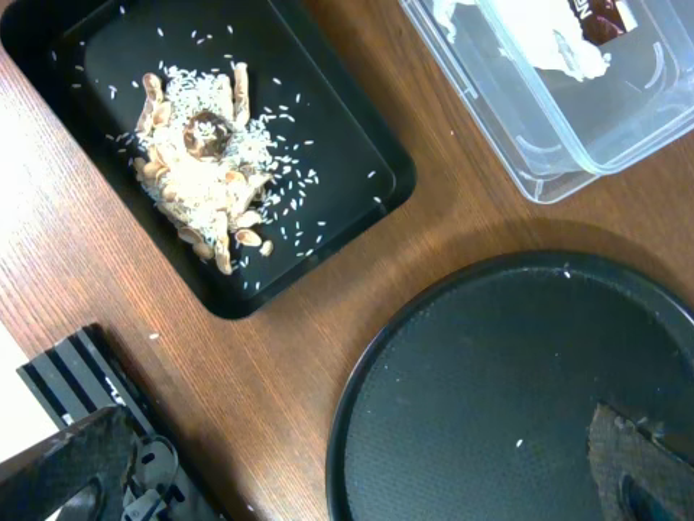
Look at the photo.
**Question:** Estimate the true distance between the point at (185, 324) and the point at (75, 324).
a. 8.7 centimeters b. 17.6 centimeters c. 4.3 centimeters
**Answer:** a

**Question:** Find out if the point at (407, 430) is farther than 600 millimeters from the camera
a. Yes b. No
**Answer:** b

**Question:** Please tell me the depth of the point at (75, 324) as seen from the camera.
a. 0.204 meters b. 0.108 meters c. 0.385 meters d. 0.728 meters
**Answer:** c

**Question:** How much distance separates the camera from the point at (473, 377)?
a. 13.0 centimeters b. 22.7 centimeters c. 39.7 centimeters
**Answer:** c

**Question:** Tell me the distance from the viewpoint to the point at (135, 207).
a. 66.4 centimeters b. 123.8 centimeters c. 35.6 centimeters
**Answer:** c

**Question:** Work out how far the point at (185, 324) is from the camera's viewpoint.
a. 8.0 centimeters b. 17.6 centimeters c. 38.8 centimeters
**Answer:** c

